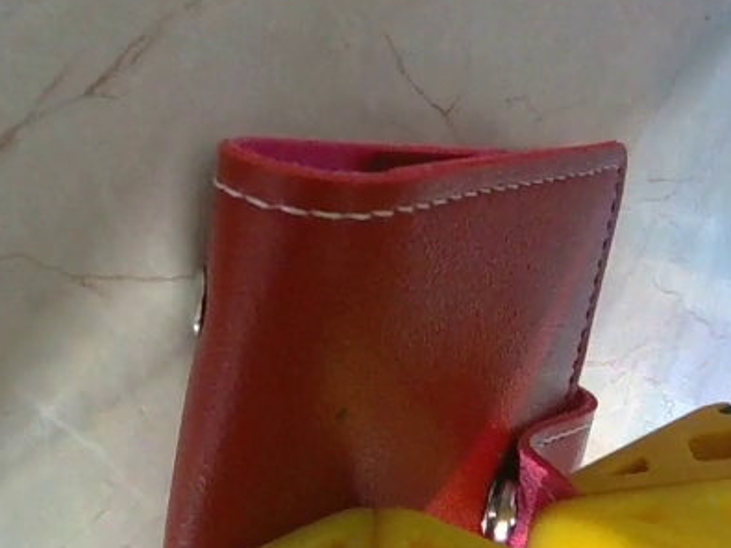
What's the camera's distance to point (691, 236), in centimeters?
18.7 centimeters
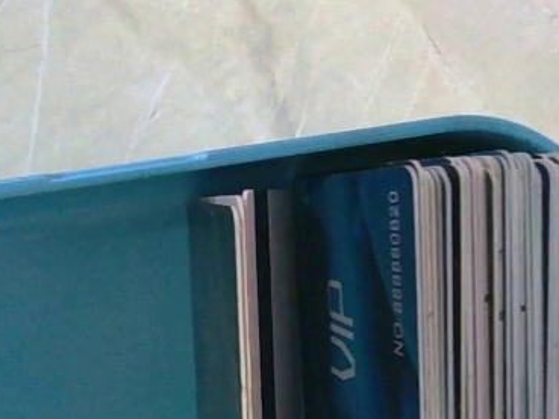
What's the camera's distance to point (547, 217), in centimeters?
9.6 centimeters
